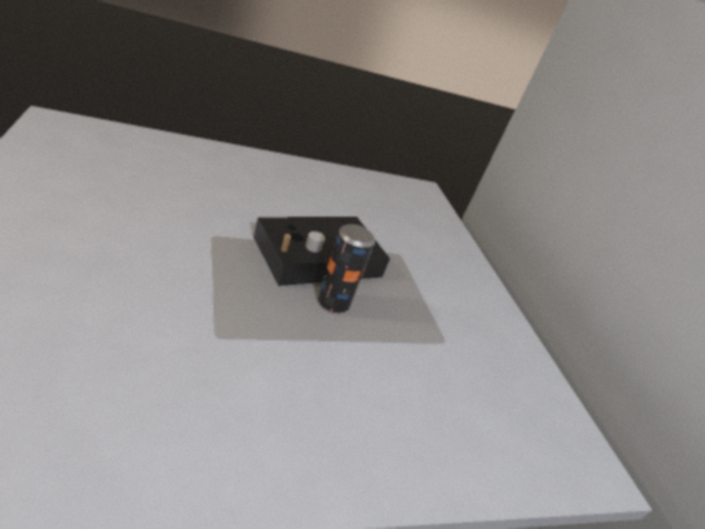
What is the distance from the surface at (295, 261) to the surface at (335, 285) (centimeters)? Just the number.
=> 8.2
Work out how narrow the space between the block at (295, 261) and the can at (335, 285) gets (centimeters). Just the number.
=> 2.4
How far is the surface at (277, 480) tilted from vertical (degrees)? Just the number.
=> 90
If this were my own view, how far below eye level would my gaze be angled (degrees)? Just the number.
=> 34
